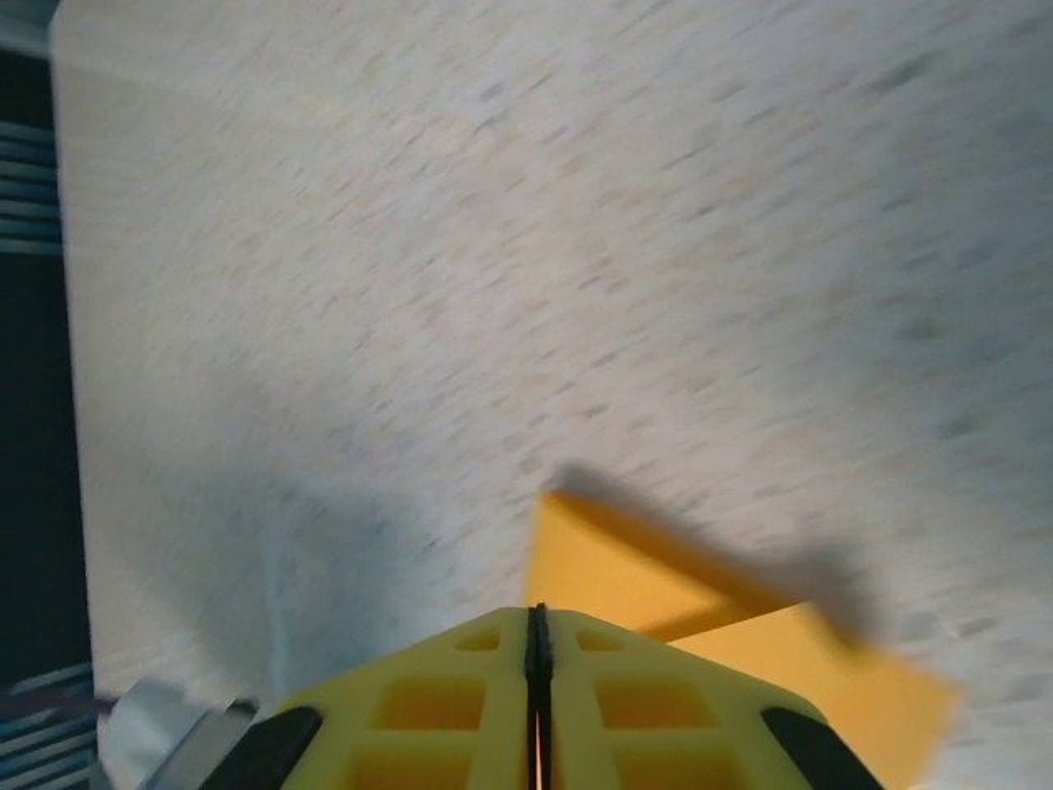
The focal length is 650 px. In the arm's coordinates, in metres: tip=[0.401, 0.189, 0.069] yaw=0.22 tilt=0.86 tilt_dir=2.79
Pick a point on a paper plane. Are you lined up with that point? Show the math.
Paper plane: at (617, 568)
Where the gripper would land if lowered vertically: (740, 555)
Error right in the picture: about -0.029 m
Error up in the picture: about -0.008 m
Picture right, in the arm's axes = (cos(yaw), sin(yaw)) = (cos(0.22), sin(0.22)) = (0.976, 0.218)
Picture up, in the arm's axes = (-sin(yaw), cos(yaw)) = (-0.218, 0.976)
Move = error right * picture right + error up * picture up = -0.029 * (0.976, 0.218) + (-0.008) * (-0.218, 0.976) = (-0.027, -0.014) m
Target = tip + move = (0.401, 0.189) + (-0.027, -0.014) = (0.374, 0.175) m
Distance to move = sqrt((-0.027)^2 + (-0.014)^2) = 0.030 m
Lined up (within 0.02 m)? 0.030 >= 0.02, so no
